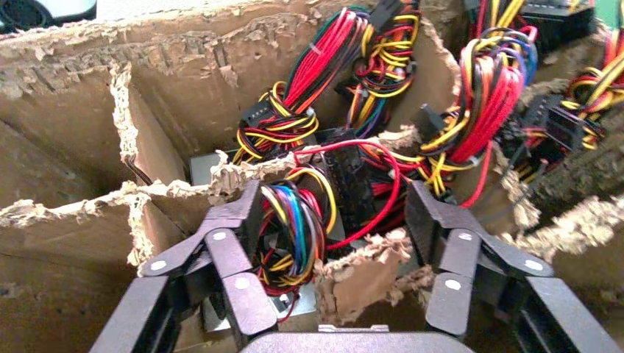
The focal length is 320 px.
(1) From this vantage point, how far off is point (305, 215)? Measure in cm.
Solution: 16.0 cm.
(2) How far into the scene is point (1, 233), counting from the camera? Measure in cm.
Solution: Depth: 16.0 cm.
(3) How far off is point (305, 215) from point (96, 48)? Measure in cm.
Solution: It comes to 15.7 cm.
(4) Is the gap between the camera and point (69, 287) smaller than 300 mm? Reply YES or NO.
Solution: YES
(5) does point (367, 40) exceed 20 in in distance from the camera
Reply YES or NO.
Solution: NO
